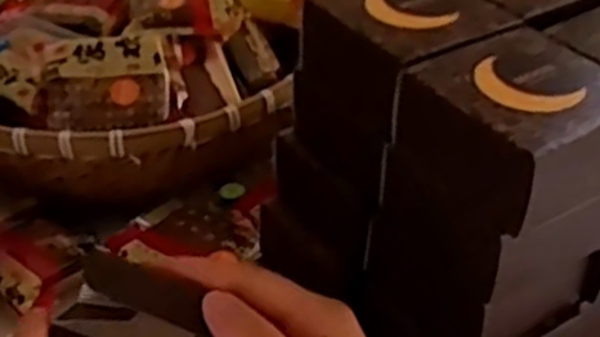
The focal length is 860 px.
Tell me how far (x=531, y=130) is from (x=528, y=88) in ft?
0.107

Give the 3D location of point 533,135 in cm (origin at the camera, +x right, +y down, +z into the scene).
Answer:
(9.9, -1.4, 36.2)

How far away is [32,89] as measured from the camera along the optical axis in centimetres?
60.3

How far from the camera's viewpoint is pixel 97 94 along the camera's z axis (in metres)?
0.597

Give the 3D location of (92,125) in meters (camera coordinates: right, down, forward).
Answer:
(-0.141, -0.029, 0.587)

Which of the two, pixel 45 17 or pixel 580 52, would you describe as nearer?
pixel 580 52

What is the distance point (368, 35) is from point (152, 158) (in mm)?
221

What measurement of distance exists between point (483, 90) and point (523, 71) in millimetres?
28

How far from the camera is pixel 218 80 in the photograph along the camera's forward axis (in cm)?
63.9

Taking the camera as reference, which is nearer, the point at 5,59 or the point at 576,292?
the point at 576,292

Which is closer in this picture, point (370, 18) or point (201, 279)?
point (201, 279)

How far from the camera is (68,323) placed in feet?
1.153

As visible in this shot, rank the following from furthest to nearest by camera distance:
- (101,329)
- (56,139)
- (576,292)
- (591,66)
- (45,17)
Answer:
1. (45,17)
2. (56,139)
3. (576,292)
4. (591,66)
5. (101,329)

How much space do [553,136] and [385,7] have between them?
5.15 inches

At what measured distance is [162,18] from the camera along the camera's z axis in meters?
0.635

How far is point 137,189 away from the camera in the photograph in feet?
1.999

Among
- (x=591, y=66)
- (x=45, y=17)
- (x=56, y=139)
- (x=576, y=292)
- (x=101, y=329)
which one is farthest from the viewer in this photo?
(x=45, y=17)

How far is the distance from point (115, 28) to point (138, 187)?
0.129m

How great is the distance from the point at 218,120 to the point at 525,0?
234 mm

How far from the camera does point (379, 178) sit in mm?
456

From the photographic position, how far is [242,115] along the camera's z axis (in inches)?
24.17

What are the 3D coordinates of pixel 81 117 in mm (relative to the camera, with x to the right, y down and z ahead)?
(-148, -35, 588)

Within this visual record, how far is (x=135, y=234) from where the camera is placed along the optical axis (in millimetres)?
599
